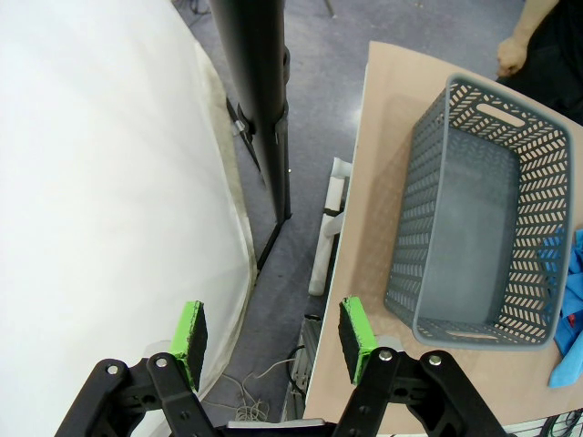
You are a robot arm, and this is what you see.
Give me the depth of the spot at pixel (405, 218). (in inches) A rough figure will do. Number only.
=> 16
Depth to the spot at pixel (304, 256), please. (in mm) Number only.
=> 1293
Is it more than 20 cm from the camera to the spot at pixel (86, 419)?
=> no
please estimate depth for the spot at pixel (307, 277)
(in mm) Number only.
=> 1285
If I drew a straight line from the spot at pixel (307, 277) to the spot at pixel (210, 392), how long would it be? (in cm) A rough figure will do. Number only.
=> 64
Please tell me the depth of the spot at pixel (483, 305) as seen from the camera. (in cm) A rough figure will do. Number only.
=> 43
